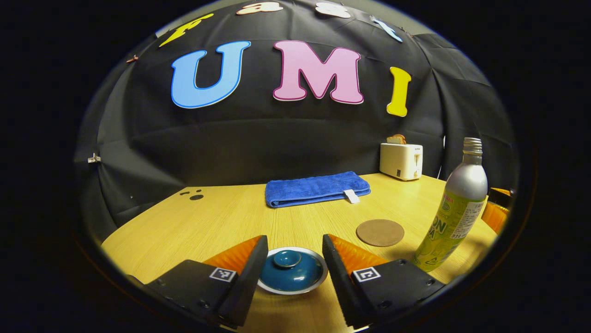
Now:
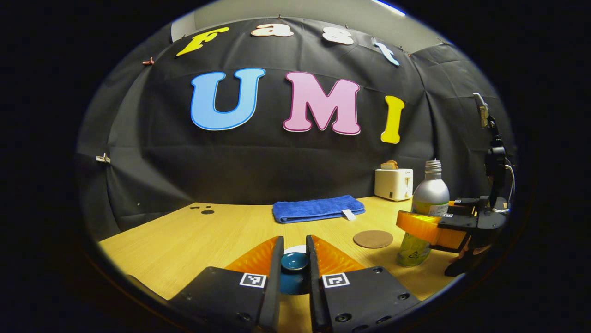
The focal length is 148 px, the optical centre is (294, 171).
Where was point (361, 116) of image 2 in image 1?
[363, 85]
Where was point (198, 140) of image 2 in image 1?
[182, 122]
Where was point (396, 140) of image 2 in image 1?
[403, 113]
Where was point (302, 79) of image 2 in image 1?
[293, 47]
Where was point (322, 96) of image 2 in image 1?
[317, 63]
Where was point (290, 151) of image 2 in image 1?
[283, 123]
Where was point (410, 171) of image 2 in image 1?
[419, 147]
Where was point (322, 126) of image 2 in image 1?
[319, 94]
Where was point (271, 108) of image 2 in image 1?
[258, 79]
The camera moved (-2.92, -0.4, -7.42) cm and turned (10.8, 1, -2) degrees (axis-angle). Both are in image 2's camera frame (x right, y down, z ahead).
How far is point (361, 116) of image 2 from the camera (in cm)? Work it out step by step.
In image 1: (363, 85)
Lens distortion: too large to triangulate
Depth ≈ 61.0 cm
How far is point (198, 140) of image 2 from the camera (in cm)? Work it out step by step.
In image 1: (182, 122)
Lens distortion: too large to triangulate
Depth ≈ 52.8 cm
